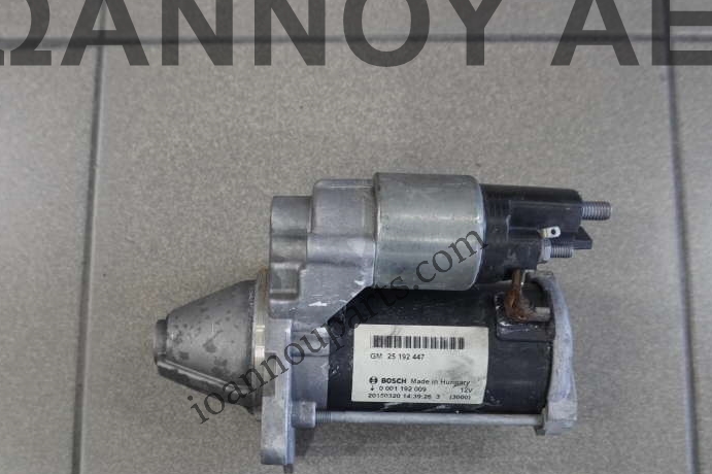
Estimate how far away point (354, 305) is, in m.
0.278
